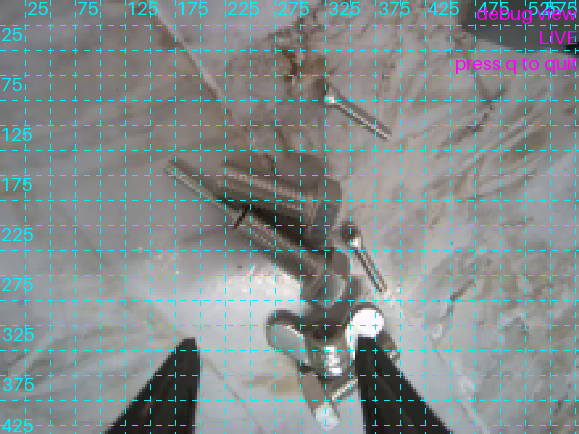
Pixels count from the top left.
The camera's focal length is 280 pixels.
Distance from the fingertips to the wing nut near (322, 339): 1.8 inches.
